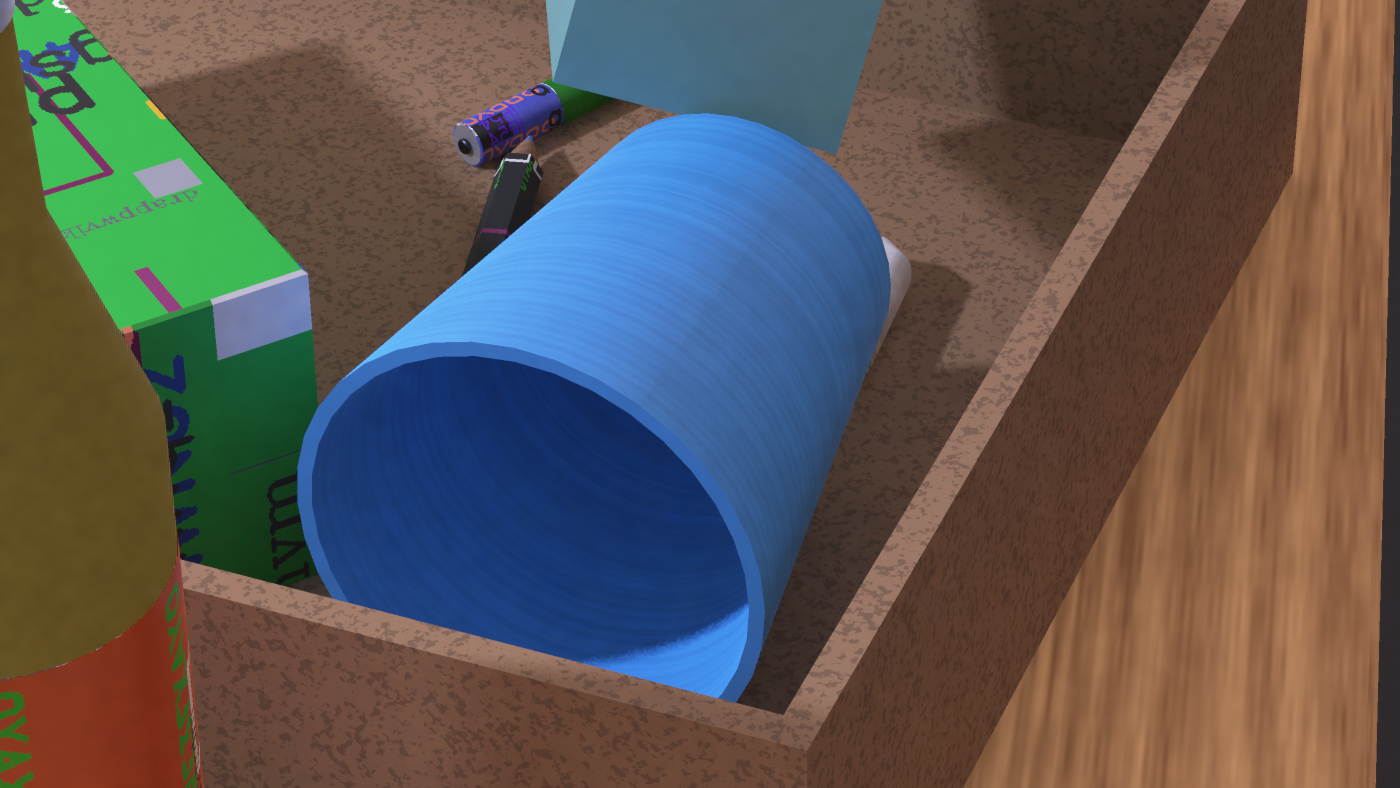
how far is it the battery near (521, 120) to the cup near (559, 482)
I need it in centimetres. No need to be exact. 14
distance from camera to the cup near (559, 482) (centimetres)? No need to be exact. 85
Quick sanity check: the battery near (521, 120) more than 230 centimeters out from the camera? Yes or no? No.
Would the spot at pixel (971, 652) be more than 50 centimeters from the camera in this shot? Yes or no? Yes.
As seen in the photo, which lies farther from the camera: the spot at pixel (458, 251) or the spot at pixel (1042, 399)? spot at pixel (458, 251)
depth check: the spot at pixel (293, 557) vs the spot at pixel (348, 129), which is farther spot at pixel (348, 129)
